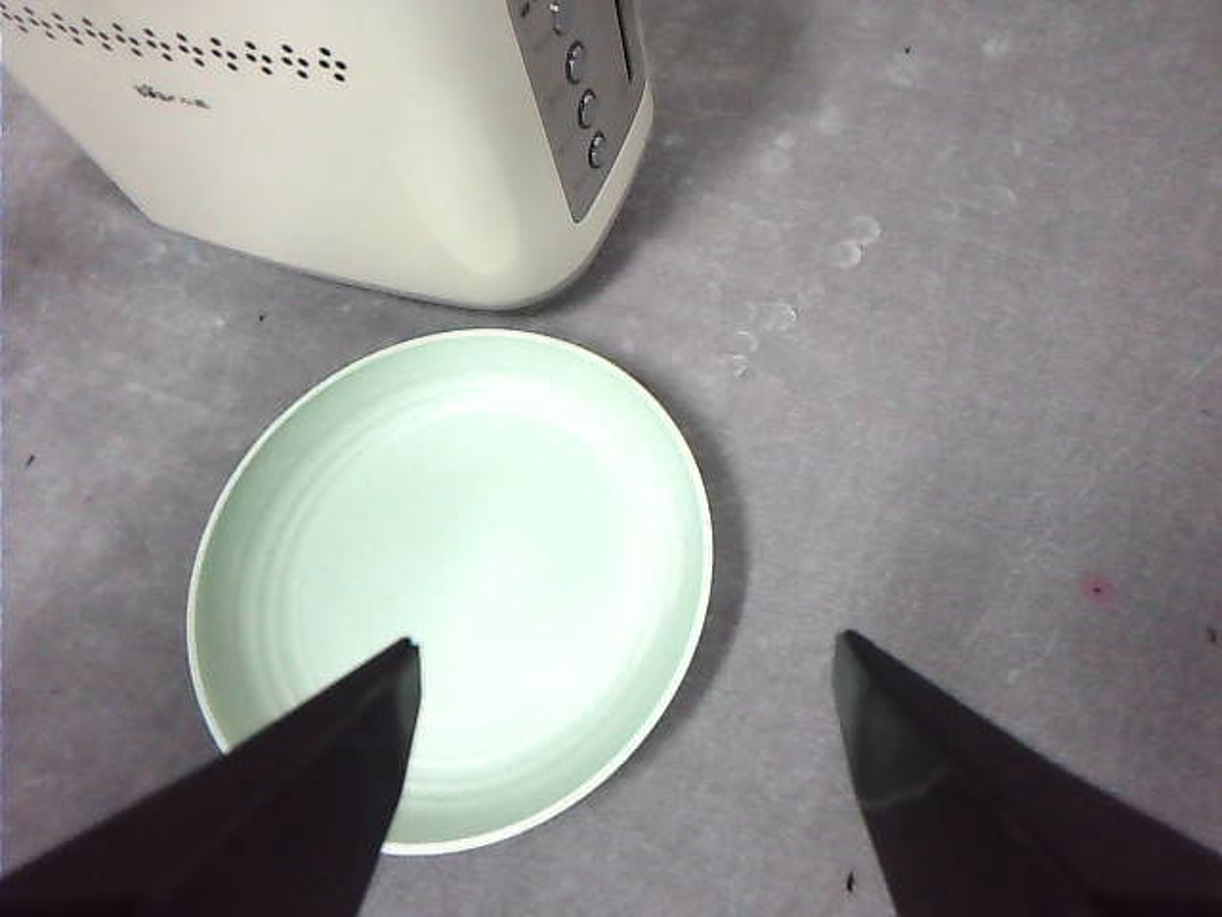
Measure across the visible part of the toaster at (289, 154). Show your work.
Actual size ~ 24.1 cm
Edge pixels: (88, 154), (640, 154)
Size in pixels = 640 - 88 = 552 px
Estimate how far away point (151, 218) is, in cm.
42.2
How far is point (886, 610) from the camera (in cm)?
31.4
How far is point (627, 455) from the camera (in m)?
0.348
